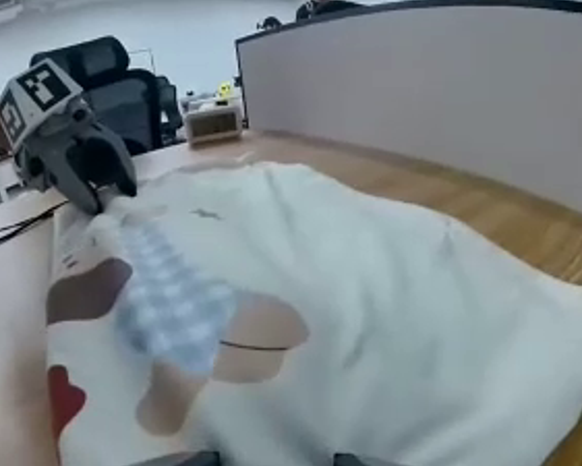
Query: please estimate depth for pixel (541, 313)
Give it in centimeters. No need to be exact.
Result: 16
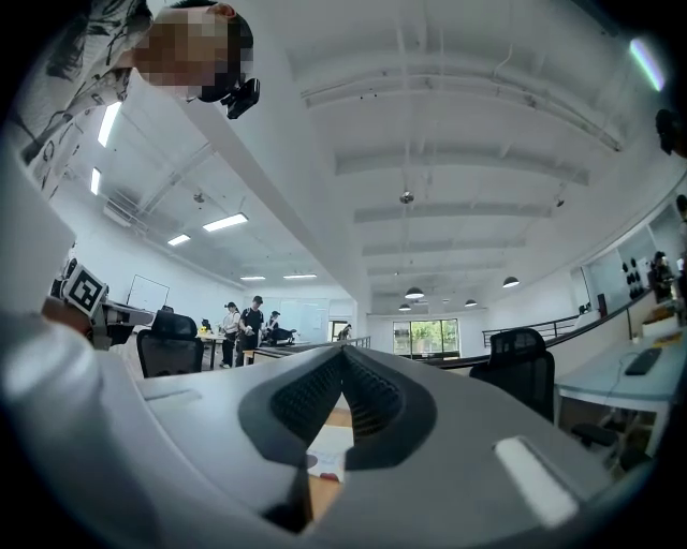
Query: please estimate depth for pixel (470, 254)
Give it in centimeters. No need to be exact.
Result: 441
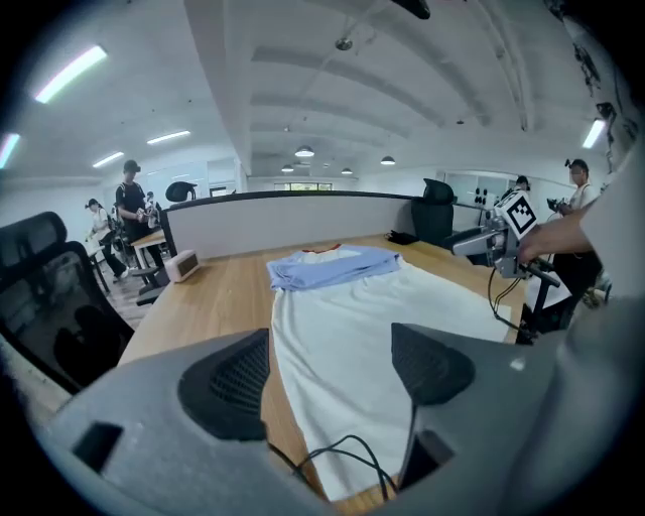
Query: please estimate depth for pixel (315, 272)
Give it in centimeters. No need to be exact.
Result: 45
